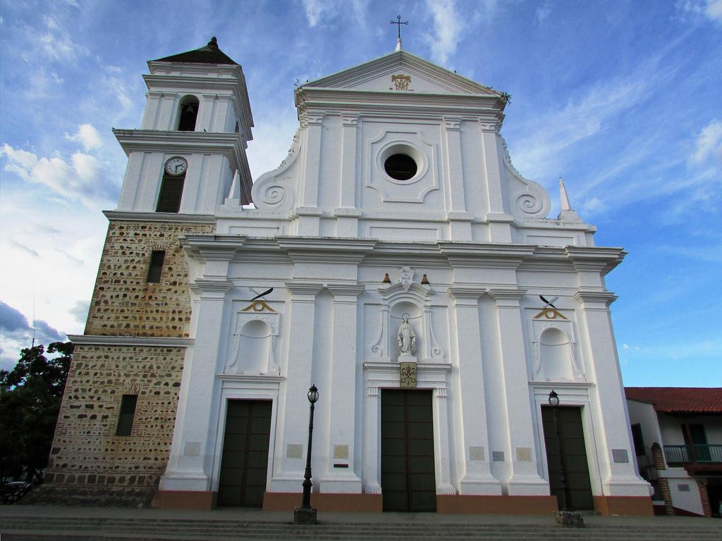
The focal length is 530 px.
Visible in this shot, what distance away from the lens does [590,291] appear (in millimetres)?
15438

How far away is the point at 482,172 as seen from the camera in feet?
56.4

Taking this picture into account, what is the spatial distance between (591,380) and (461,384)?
3716 millimetres

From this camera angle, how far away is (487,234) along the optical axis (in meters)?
16.3

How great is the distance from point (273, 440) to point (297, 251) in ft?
17.2

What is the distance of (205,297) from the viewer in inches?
591

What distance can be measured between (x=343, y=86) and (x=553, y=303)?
32.4ft

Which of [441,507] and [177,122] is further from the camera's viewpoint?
[177,122]

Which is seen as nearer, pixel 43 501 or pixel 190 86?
pixel 43 501

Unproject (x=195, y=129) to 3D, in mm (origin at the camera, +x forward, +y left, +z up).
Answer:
(18094, 5644, 4825)

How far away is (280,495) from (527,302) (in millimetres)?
8616

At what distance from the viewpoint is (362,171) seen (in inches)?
670

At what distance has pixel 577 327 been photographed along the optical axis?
15.3 m

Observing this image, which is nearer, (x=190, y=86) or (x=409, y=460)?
(x=409, y=460)

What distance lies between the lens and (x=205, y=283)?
1505 centimetres

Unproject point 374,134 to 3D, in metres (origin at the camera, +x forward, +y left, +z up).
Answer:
(17.64, -0.46, 4.52)

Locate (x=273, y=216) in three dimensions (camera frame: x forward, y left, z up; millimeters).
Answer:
(16359, 2687, 1665)

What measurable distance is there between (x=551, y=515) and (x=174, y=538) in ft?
28.5

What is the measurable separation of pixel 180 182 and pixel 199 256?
126 inches

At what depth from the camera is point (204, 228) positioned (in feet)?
54.0

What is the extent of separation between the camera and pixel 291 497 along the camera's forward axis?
12.9 m
